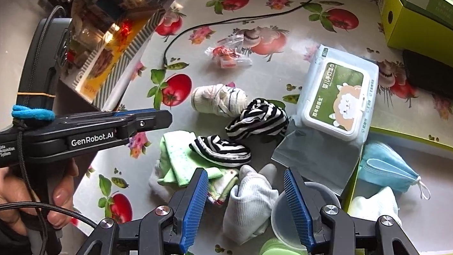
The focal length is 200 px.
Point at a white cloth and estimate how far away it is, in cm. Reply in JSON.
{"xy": [253, 199], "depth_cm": 19.7}
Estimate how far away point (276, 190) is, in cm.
21.6
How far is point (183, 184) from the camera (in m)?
0.21
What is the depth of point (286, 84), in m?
0.29
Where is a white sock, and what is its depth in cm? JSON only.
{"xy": [221, 99], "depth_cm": 26.4}
